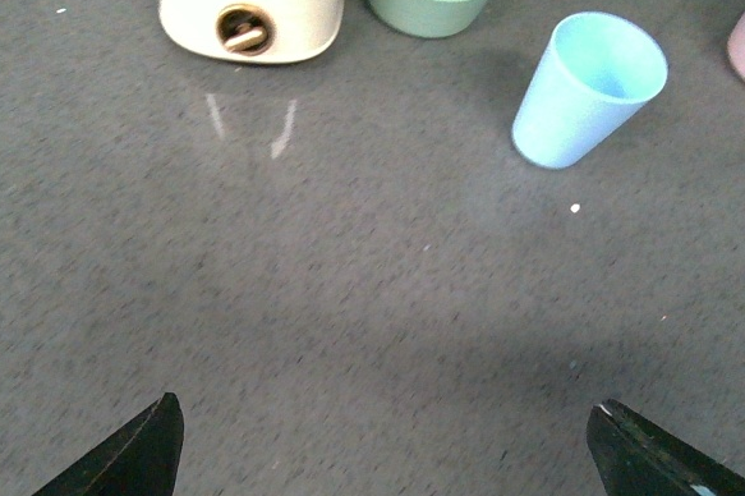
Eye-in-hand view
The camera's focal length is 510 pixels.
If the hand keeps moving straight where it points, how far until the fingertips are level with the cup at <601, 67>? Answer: about 305mm
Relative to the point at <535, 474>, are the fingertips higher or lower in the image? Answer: higher
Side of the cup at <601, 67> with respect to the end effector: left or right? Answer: right
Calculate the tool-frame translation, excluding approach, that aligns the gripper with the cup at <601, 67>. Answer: 174mm to the right; 39mm up
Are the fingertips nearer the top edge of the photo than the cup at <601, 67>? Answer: no
